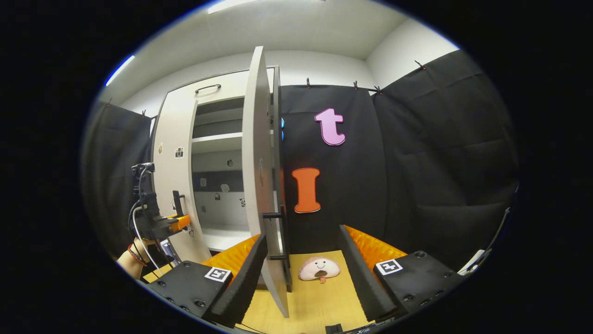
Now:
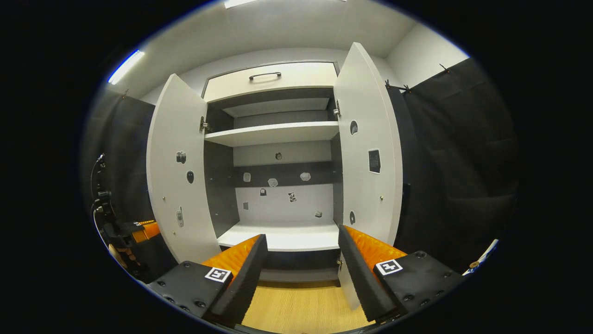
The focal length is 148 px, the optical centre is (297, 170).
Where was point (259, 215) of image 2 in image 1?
[216, 219]
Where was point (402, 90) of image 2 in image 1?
[372, 91]
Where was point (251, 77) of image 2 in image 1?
[197, 90]
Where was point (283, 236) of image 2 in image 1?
[229, 239]
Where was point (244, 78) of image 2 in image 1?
[193, 91]
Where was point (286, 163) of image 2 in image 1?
[236, 169]
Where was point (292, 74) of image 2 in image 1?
[232, 85]
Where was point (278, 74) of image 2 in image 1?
[218, 86]
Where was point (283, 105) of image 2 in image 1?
[231, 114]
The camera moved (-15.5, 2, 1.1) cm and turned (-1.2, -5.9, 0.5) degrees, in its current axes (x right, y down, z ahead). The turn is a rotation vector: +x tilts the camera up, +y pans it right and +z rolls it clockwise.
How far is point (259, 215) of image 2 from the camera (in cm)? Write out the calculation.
Same point in image 1: (216, 219)
Lens distortion: too large to triangulate
Depth ≈ 63.1 cm
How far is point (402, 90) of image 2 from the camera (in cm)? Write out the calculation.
Same point in image 1: (372, 91)
Lens distortion: too large to triangulate
Depth ≈ 69.3 cm
